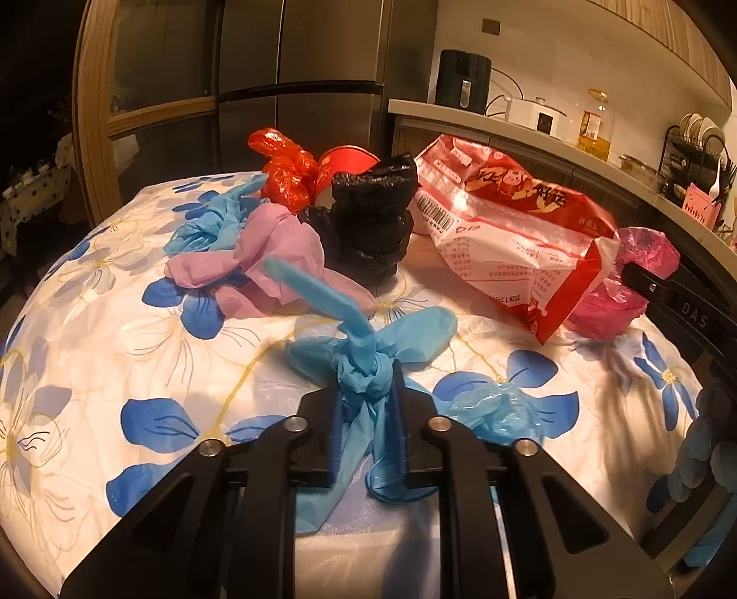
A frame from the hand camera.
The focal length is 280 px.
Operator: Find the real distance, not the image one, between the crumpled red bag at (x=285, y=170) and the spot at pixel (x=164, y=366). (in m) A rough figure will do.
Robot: About 0.21 meters
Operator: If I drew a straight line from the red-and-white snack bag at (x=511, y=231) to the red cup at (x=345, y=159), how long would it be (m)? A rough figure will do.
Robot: About 0.17 meters
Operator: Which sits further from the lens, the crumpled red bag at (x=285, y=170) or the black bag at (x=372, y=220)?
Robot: The crumpled red bag
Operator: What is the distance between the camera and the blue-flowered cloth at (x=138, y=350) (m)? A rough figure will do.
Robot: About 0.11 meters
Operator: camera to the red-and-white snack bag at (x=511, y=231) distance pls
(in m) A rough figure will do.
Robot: About 0.16 meters
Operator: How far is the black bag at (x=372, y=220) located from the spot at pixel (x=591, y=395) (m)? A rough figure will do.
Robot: About 0.18 meters
